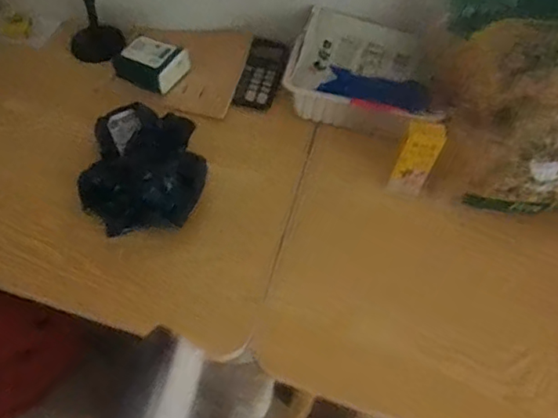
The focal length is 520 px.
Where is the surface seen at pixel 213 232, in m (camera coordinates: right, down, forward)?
(-0.096, 0.033, 0.751)

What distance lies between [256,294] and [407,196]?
0.286 meters

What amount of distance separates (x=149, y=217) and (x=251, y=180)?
0.170 metres

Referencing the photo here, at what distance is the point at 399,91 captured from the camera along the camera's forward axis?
0.936 metres

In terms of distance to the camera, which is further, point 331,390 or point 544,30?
point 544,30

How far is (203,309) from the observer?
2.347 ft

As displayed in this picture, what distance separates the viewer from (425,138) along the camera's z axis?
0.764m

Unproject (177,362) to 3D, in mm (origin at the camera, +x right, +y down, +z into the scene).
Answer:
(-66, 99, 338)

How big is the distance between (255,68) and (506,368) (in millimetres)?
609

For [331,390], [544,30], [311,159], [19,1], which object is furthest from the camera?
[19,1]

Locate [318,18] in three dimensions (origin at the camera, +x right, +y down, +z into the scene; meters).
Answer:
(0.066, -0.333, 0.921)

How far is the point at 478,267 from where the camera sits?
769 mm

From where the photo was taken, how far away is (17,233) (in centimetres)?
68.6

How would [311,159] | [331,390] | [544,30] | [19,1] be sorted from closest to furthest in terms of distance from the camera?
[331,390], [544,30], [311,159], [19,1]

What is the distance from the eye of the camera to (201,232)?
2.464 feet

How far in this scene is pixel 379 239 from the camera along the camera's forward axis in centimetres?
78.7

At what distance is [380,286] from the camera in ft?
2.440

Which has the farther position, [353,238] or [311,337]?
[353,238]

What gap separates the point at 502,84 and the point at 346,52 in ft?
0.860

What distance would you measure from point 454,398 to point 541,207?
1.001ft

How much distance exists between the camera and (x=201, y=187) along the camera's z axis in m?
0.766

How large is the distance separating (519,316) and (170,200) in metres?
0.480
